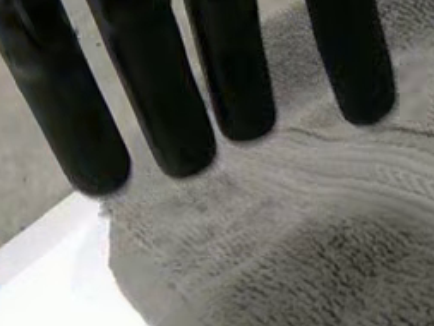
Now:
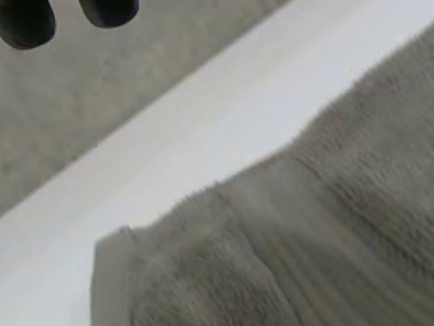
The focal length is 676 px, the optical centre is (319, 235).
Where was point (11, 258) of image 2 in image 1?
out of view
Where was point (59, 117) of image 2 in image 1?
[5, 187]
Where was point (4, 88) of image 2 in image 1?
out of view
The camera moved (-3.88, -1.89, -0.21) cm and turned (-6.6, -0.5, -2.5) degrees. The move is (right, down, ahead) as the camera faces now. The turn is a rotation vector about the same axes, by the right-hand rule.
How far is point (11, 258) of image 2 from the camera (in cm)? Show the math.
Same point in image 1: out of view, so can't triangulate
Estimated depth ≈ 47.8 cm
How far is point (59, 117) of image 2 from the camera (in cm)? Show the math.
Same point in image 1: (5, 187)
Lens distortion: small
Corrected for the turn = (5, 187) rotated by (6.6, 0.5, 2.5) degrees = (11, 94)
Shift in x = 11 - 59 = -48 px
Pixels from centre = 11 - 319 = -308 px
Depth = (focal length * move right - pixels from centre * move ahead) / shift = (676 * (-3.88) - (-308) * (-0.21)) / (-48) = (-2622.88 - 64.68) / (-48) = -2687.56 / (-48) = 56.0 cm
